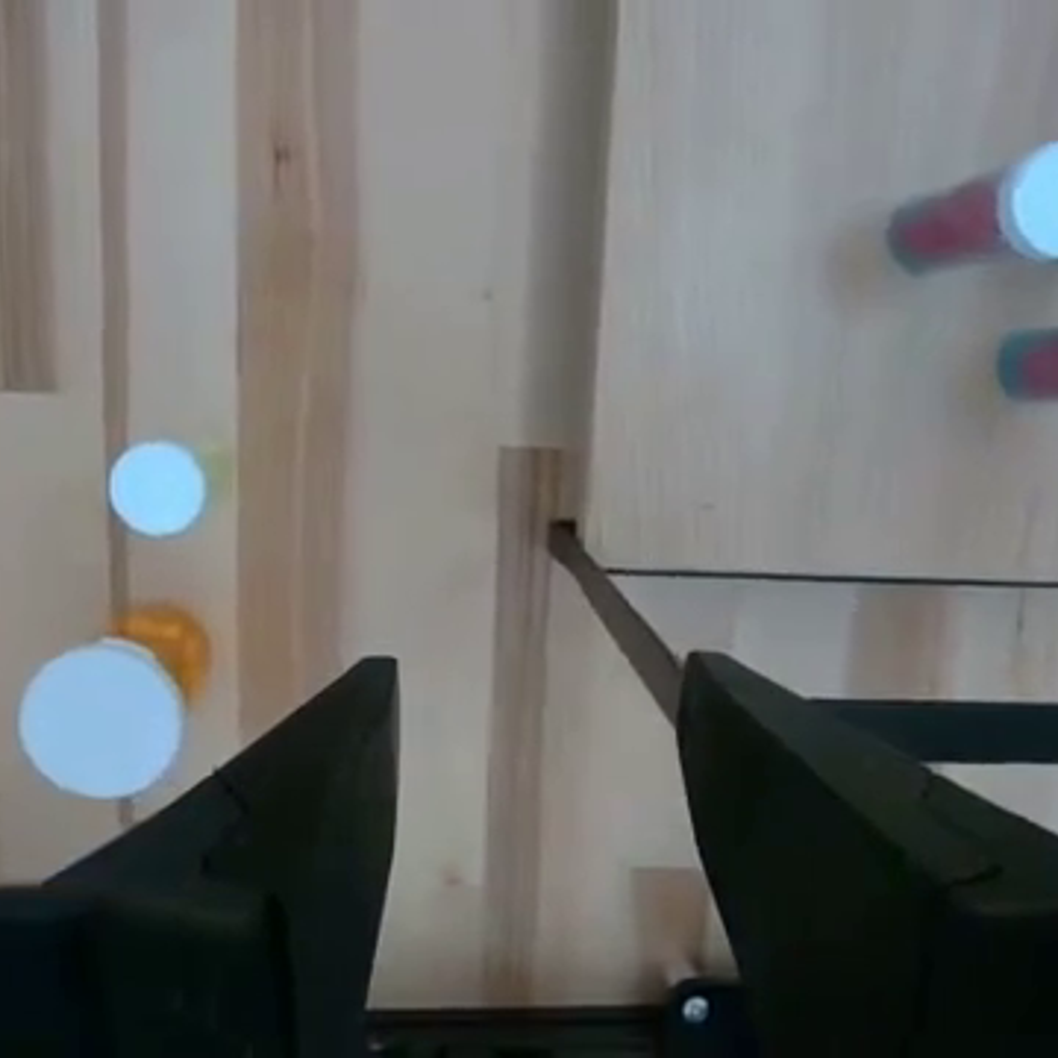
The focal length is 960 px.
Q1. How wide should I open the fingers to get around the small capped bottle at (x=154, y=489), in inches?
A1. Probably around 1.0 inches.

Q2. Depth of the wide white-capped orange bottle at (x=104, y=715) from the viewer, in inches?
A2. The depth is 10.5 inches.

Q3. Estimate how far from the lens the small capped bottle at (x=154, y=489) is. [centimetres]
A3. Looks like 26.2 centimetres.

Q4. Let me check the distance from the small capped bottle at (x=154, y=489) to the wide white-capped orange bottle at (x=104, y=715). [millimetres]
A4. About 66 millimetres, straight-line.

